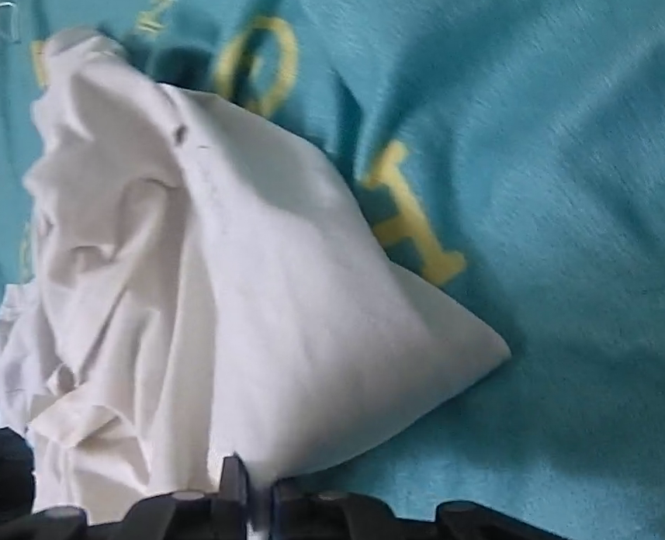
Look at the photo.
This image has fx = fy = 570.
the spot at pixel (x=297, y=524) further than 4 cm from cam
Return JSON. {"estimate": true}
How big is the depth gap between the spot at pixel (x=482, y=247) and the spot at pixel (x=580, y=192)? [cm] Return JSON. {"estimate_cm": 2.3}
How far back is the spot at pixel (x=445, y=212) relative to the spot at pixel (x=306, y=271), as seen by the camera? [cm] Return JSON. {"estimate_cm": 2.6}
Find the distance between the spot at pixel (x=468, y=180) and the camera. [cm] Return JSON. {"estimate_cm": 16.8}
Does the gap between the lens and the spot at pixel (x=307, y=330) exceed 30 cm? Return JSON. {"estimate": false}
